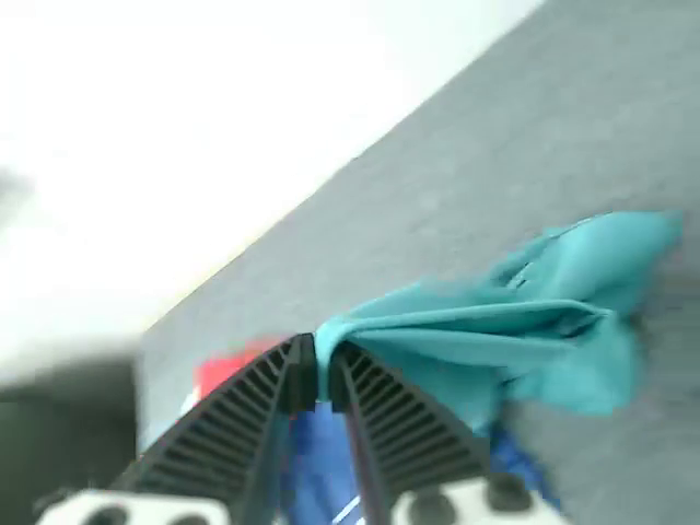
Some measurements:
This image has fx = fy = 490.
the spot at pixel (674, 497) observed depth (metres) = 0.273
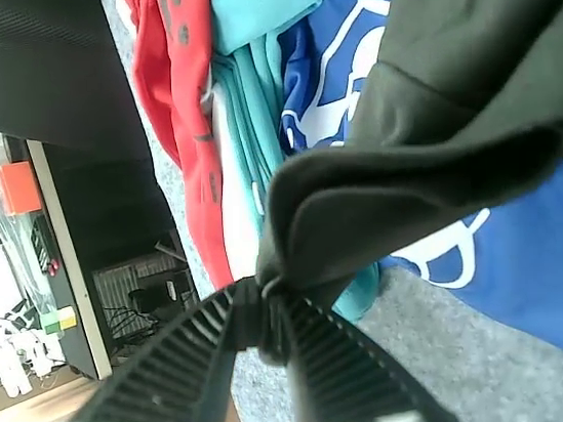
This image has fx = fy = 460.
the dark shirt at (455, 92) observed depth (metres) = 0.128
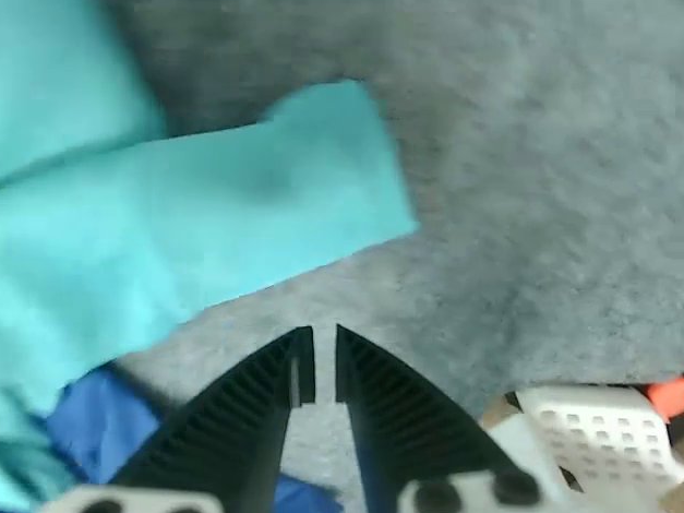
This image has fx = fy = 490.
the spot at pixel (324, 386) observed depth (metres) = 0.217
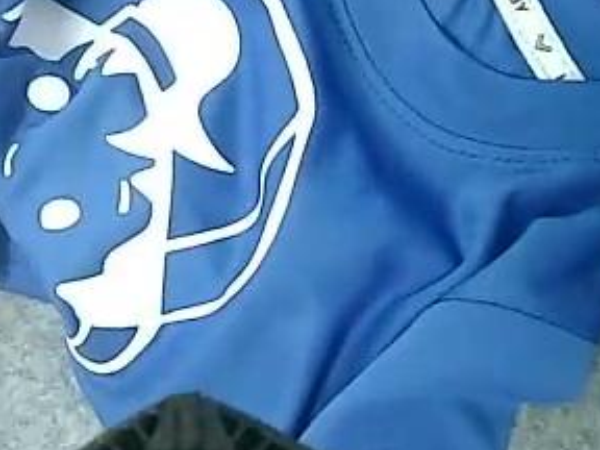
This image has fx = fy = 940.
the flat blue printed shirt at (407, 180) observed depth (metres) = 0.260
